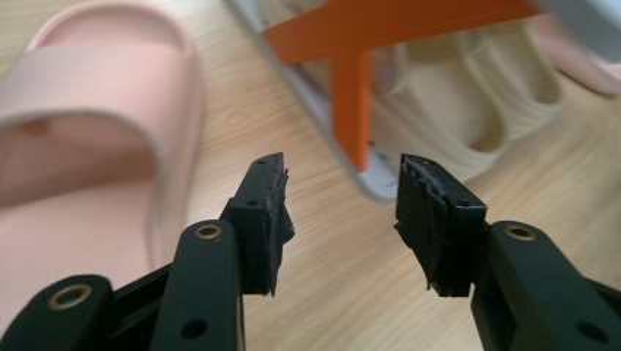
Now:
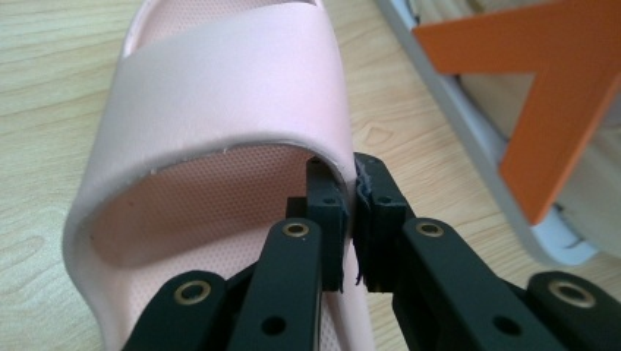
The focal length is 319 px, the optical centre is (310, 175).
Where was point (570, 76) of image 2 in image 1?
[344, 56]
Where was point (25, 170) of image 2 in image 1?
out of view
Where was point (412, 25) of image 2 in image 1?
[261, 28]
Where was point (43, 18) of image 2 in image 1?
out of view
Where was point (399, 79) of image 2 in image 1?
[255, 73]
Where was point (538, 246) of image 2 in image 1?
[366, 187]
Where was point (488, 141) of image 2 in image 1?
[326, 113]
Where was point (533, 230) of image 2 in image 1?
[361, 175]
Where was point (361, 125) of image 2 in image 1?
[221, 110]
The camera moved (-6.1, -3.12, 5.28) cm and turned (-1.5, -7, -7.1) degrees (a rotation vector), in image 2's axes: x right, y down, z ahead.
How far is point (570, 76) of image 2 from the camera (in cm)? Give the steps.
In image 1: (344, 56)
Lens distortion: small
With the camera's turn undone = (344, 56) rotated by (1.5, 7, 7.1) degrees = (400, 51)
Shift in x = 400 - 570 = -170 px
Pixels from centre = 400 - 310 = 90 px
Depth = (focal length · move right - pixels from centre · move ahead) / shift = (319 · (-6.1) - 90 · 5.28) / (-170) = (-1945.9 - 475.2) / (-170) = -2421.1 / (-170) = 14.2 cm
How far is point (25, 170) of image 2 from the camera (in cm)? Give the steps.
In image 1: out of view, so can't triangulate
Depth by eye ≈ 13.9 cm
